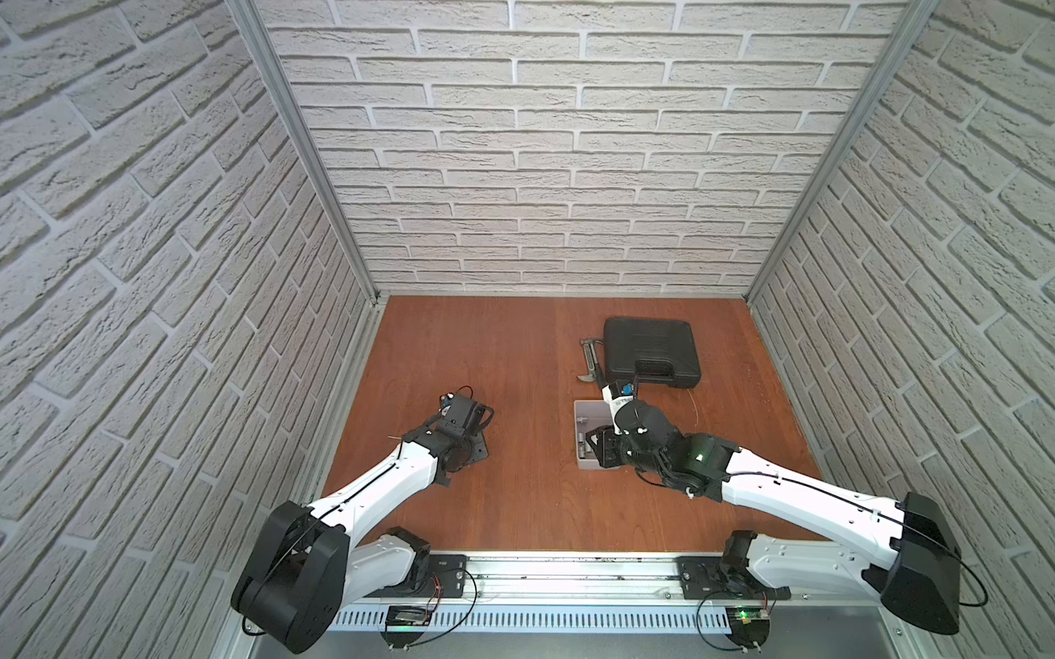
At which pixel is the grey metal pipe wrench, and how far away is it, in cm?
(588, 345), 110.4 cm
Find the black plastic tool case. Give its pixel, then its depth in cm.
(637, 350), 103.8 cm
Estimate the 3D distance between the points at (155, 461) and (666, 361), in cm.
97.2
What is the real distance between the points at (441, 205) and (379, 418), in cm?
56.1
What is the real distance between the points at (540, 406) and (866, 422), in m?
0.698
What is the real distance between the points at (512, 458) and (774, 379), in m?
0.714
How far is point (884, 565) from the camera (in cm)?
43.4
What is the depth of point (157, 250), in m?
0.557
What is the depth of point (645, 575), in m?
0.770
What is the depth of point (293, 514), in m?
0.435
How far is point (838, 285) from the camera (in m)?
0.905
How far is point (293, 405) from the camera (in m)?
0.884
